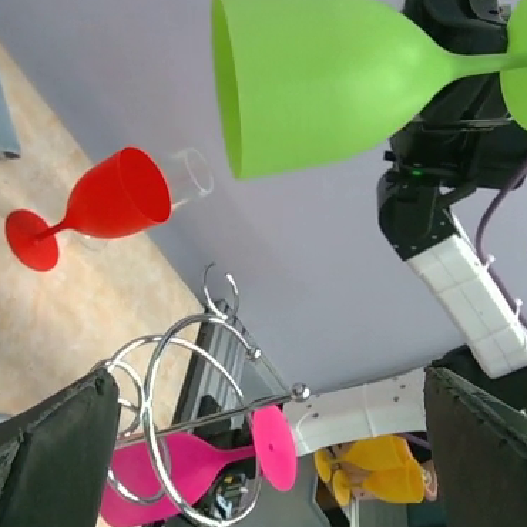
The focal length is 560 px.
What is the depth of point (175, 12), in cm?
69.5
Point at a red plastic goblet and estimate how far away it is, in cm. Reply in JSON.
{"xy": [123, 198], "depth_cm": 54.2}
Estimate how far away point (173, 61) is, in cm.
73.4
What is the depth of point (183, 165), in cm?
64.5
